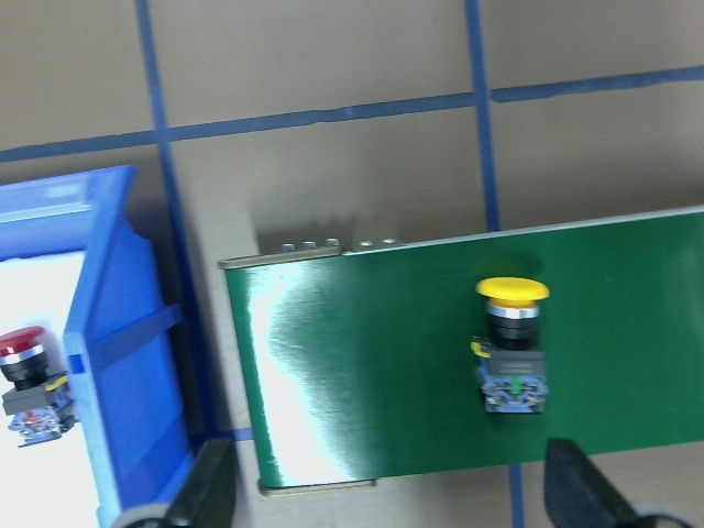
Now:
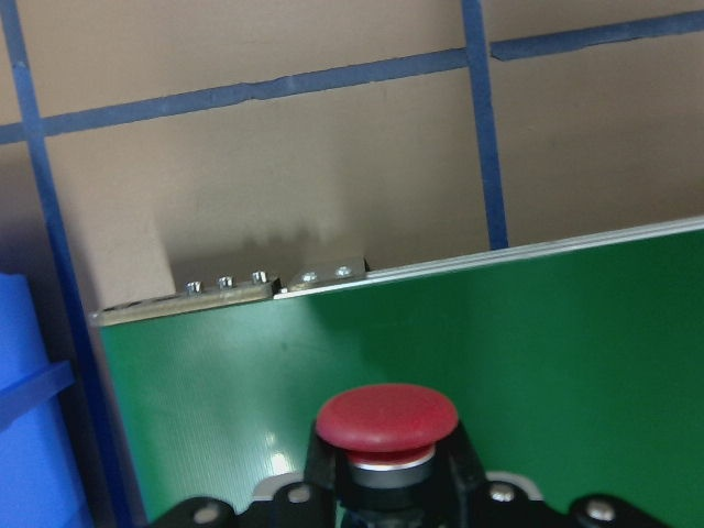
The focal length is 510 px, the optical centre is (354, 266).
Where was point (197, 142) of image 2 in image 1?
[281, 150]
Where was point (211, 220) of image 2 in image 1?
[288, 206]
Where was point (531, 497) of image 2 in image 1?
on the gripper
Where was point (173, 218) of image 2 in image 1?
[261, 203]
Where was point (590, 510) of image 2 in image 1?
on the gripper
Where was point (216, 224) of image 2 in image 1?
[291, 209]
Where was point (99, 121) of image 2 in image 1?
[212, 132]
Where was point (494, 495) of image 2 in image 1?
on the gripper
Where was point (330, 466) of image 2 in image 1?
on the gripper
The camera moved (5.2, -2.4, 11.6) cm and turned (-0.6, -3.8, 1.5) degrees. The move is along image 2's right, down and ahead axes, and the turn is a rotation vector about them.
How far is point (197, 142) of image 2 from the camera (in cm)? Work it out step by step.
Same point in image 1: (281, 150)
Lens distortion: small
With the camera's turn undone = (281, 150) rotated by (0.6, 3.8, -1.5) degrees = (312, 147)
Disparity in x = 312 − 197 = 115 px
Pixels from centre = 312 − 354 = -42 px
Depth = (focal length × move right − pixels from centre × move ahead) / disparity = (510 × 5.2 − (-42) × 11.6) / 115 = (2652 − (-487.2)) / 115 = 3139.2 / 115 = 27.3 cm
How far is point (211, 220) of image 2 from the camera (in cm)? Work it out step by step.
Same point in image 1: (288, 206)
Lens distortion: small
With the camera's turn undone = (288, 206) rotated by (0.6, 3.8, -1.5) degrees = (320, 202)
Disparity in x = 320 − 211 = 109 px
Pixels from centre = 320 − 354 = -34 px
Depth = (focal length × move right − pixels from centre × move ahead) / disparity = (510 × 5.2 − (-34) × 11.6) / 109 = (2652 − (-394.4)) / 109 = 3046.4 / 109 = 27.9 cm
